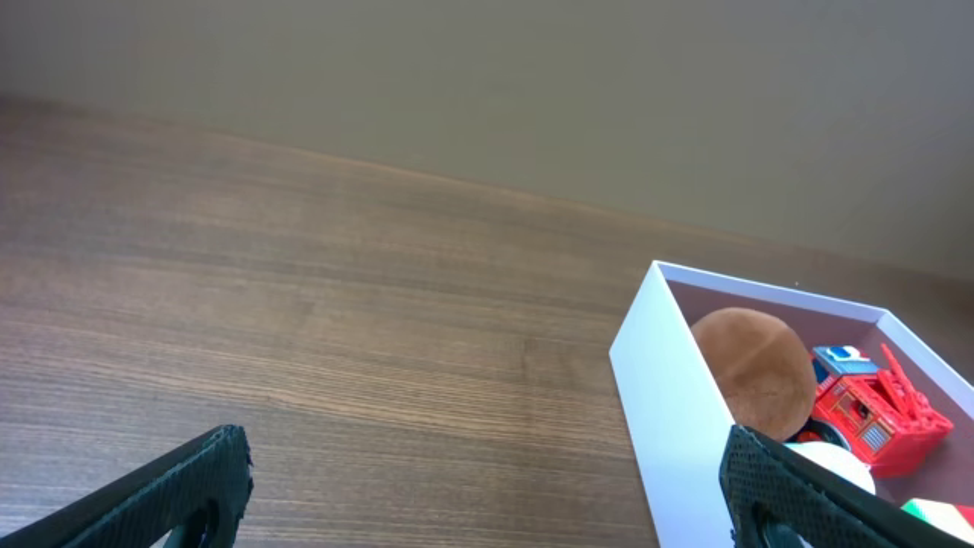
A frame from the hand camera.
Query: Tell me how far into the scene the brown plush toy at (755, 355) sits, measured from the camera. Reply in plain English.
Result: 32 centimetres or so.
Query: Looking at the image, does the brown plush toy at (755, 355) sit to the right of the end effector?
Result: Yes
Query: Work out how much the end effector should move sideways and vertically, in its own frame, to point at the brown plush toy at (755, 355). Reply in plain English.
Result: Shift 17 centimetres right and 11 centimetres down.
